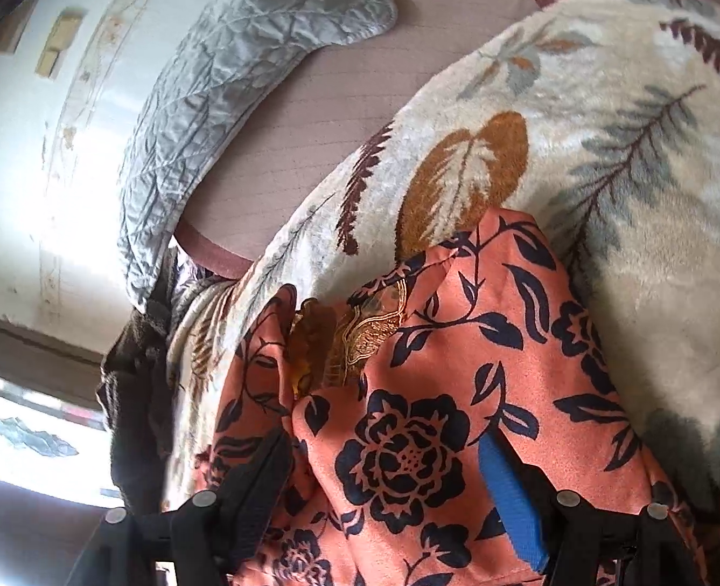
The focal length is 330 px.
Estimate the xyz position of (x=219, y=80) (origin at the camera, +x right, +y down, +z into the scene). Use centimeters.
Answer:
(-16.4, -25.3, 30.3)

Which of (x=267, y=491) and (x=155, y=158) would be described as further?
(x=155, y=158)

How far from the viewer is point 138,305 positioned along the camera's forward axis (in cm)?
53.4

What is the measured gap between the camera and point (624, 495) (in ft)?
0.251

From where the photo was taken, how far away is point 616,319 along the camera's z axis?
0.121 m

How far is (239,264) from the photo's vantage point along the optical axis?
560 millimetres

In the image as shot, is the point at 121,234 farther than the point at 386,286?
Yes

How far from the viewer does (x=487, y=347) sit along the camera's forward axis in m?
0.155

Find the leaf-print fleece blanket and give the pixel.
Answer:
(645, 179)

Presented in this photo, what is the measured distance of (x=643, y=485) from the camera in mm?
73

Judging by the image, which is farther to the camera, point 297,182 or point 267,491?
point 297,182

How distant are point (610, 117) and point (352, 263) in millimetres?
240

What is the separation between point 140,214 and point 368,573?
0.509 metres

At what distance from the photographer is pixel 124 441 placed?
50.6 cm

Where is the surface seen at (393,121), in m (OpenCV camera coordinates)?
(0.037, -0.212, 0.365)

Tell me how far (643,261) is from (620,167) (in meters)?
0.062

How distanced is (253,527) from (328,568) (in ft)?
0.515

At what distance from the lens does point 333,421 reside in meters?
0.179
